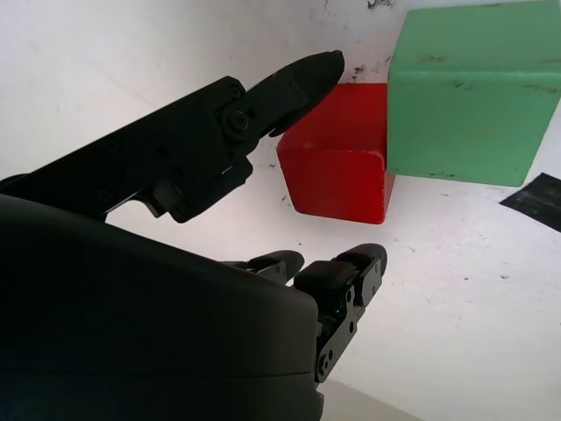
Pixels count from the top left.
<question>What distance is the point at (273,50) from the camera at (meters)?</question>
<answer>0.173 meters</answer>
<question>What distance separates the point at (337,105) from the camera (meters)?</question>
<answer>0.161 meters</answer>
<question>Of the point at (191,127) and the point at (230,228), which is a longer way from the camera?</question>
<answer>the point at (230,228)</answer>
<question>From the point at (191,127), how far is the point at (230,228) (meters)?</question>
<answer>0.259 meters</answer>
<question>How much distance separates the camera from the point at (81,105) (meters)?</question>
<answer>0.265 meters</answer>
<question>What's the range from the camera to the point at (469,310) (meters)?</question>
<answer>0.299 meters</answer>
